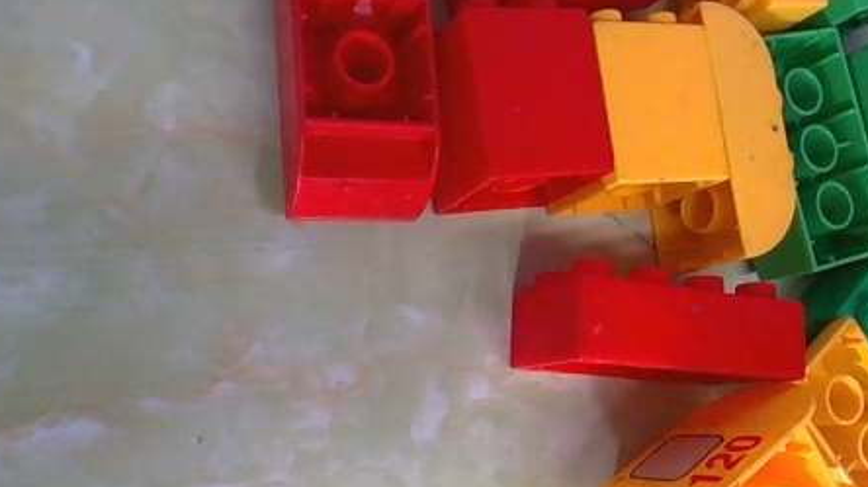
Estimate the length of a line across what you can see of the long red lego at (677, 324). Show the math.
Physical size ~ 6.9 cm
Endpoints: (515, 310), (801, 336)
Size in pixels = sqrt((801 - 515)**2 + (336 - 310)**2) = 287 px
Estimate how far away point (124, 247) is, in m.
0.167
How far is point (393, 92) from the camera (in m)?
0.172
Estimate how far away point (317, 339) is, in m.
0.179
